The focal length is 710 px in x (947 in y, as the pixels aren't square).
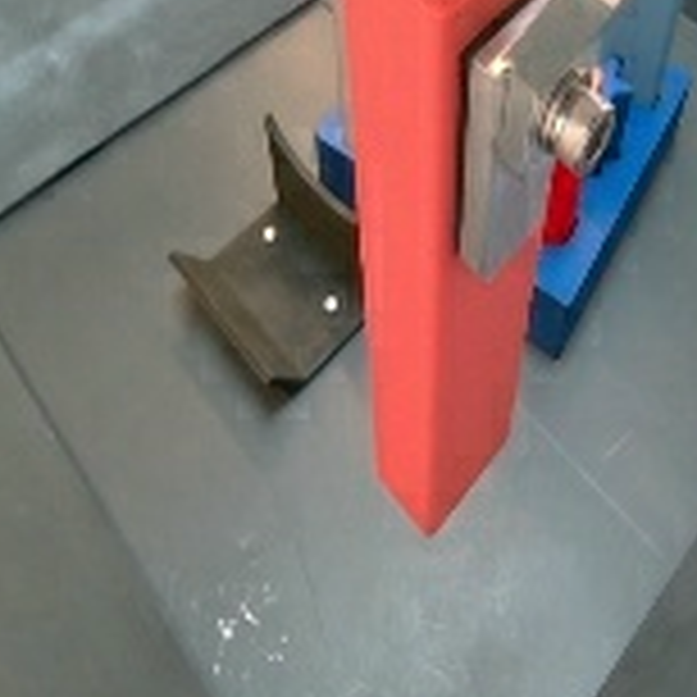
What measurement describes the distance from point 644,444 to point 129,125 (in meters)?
0.49

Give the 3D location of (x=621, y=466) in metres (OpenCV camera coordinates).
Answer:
(0.189, 0.061, 0.479)

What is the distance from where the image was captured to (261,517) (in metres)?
0.48

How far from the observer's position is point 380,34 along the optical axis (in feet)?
0.39

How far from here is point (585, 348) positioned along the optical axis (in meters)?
0.52

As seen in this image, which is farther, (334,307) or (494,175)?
(334,307)

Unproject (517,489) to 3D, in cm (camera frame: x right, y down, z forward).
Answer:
(11.5, 7.2, 47.8)

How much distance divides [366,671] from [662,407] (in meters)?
0.25

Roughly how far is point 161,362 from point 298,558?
162 mm

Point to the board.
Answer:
(603, 170)

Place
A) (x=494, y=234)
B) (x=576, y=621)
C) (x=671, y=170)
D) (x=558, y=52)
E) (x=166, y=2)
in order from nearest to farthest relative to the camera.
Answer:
1. (x=558, y=52)
2. (x=494, y=234)
3. (x=576, y=621)
4. (x=671, y=170)
5. (x=166, y=2)

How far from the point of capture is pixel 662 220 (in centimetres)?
57.1

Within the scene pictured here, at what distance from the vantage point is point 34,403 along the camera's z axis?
0.52 metres

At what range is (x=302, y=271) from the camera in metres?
0.56

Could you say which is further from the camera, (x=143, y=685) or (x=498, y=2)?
(x=143, y=685)

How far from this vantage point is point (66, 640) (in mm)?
404

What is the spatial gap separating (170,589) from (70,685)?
88mm

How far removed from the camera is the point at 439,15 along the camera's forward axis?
0.344ft
